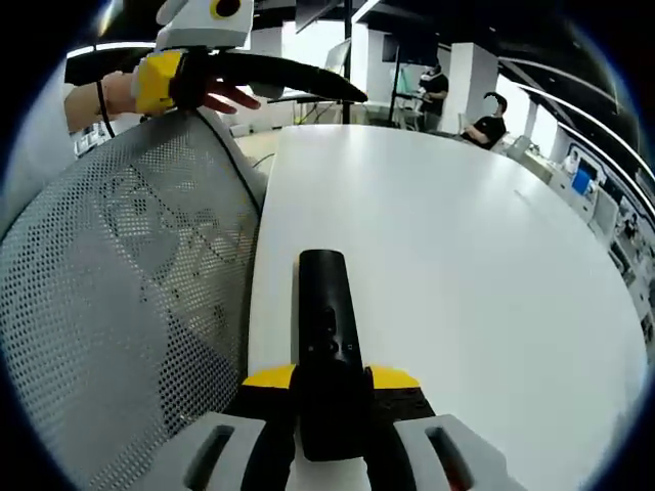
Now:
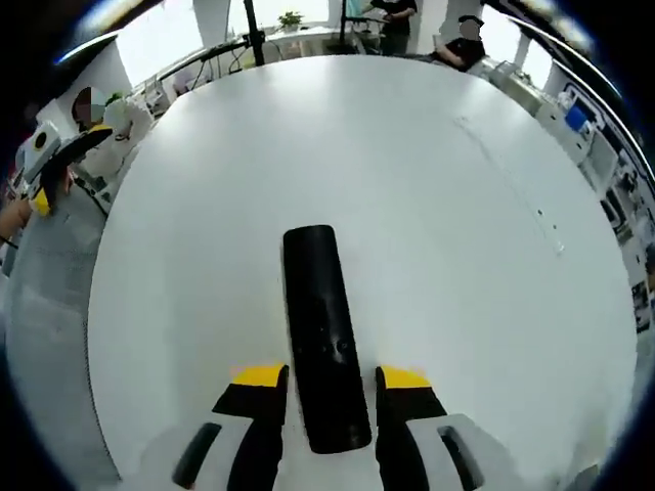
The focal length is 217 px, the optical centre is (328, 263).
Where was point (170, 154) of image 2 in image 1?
[347, 169]
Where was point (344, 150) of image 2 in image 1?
[497, 211]
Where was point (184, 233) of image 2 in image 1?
[435, 234]
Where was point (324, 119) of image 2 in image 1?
[471, 187]
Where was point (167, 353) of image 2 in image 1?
[468, 321]
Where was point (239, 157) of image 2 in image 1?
[438, 195]
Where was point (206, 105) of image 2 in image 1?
[346, 142]
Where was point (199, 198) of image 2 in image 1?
[428, 213]
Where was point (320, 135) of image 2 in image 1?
[478, 198]
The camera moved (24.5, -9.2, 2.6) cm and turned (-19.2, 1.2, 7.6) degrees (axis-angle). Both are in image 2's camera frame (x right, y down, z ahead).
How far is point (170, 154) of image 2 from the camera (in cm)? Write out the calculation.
In image 1: (347, 169)
Lens distortion: too large to triangulate
Depth by eye: about 24.0 cm
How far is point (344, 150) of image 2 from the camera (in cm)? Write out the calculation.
In image 1: (497, 211)
Lens distortion: too large to triangulate
Depth by eye: about 20.8 cm
